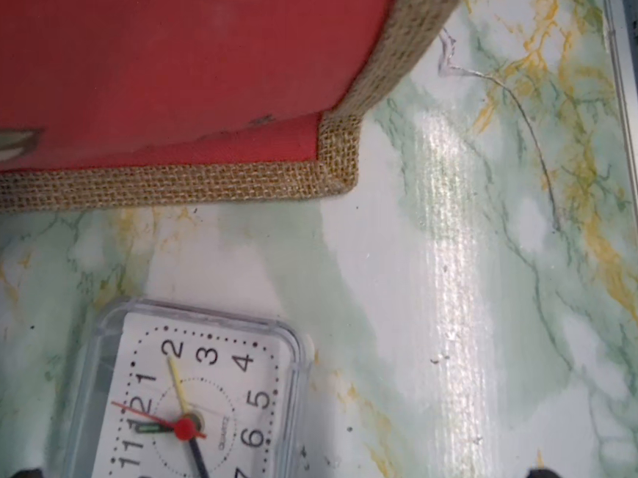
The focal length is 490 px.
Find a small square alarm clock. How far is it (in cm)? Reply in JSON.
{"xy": [179, 460], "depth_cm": 12.9}
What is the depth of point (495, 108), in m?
0.180
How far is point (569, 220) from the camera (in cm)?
17.3
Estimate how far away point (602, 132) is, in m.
0.181
